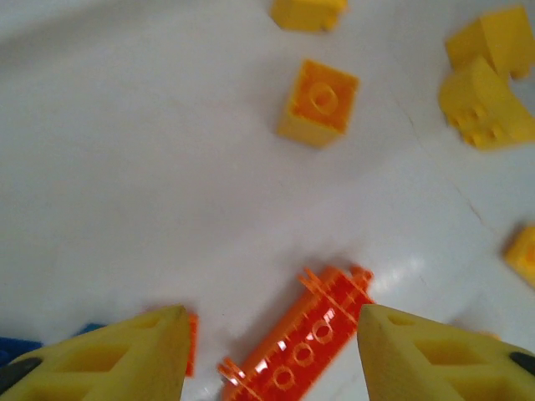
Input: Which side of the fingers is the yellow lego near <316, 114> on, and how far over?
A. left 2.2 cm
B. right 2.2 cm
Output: B
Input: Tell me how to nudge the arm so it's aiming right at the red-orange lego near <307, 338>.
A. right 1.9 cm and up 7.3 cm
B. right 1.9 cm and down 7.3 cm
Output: B
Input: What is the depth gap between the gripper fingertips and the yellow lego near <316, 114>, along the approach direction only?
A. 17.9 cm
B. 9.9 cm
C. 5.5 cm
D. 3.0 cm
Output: B
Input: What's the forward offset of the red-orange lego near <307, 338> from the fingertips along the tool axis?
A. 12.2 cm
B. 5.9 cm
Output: B
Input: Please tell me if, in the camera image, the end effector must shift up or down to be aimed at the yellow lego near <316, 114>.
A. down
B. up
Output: B
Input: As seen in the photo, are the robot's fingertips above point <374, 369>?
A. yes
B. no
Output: A
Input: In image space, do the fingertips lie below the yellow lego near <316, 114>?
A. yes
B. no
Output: A
